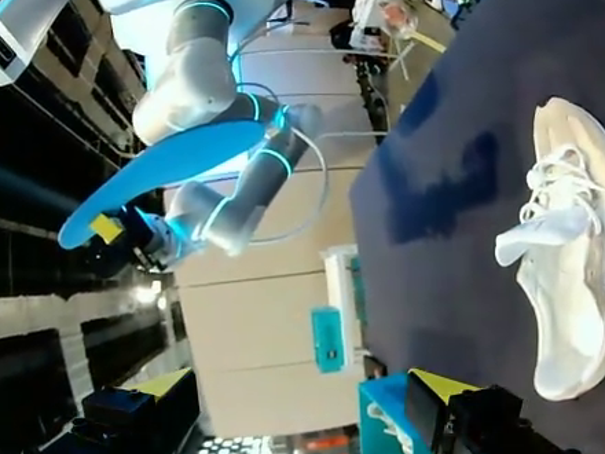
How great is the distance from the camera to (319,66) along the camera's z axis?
2.471 m

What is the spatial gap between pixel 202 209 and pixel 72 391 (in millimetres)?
5217

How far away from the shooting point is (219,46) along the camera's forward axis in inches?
16.51

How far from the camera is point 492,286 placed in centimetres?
37.3

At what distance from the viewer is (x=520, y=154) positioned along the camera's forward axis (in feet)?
0.973

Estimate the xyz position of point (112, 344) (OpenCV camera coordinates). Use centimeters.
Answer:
(-390.5, 225.7, 463.4)

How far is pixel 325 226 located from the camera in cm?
231.9

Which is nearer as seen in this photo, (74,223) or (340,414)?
(74,223)

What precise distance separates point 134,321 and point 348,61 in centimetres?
639.2

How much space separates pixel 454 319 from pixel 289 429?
257.4 cm

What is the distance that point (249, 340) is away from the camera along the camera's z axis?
7.449ft

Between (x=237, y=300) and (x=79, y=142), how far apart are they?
4630 millimetres

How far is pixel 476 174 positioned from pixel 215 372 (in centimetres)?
250.4

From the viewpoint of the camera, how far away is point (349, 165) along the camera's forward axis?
2365mm

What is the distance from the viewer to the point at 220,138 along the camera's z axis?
231mm

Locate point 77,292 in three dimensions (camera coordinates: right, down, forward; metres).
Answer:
(-3.909, 0.987, 3.846)

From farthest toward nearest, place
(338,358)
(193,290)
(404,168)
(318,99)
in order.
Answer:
(318,99)
(193,290)
(338,358)
(404,168)

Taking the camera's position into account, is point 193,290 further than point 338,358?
Yes

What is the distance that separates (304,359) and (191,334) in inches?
39.30

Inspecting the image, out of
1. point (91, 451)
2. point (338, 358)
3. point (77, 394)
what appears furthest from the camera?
point (77, 394)

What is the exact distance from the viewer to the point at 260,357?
227.9 cm

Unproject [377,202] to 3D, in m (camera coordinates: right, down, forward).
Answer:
(0.223, -0.075, 0.851)
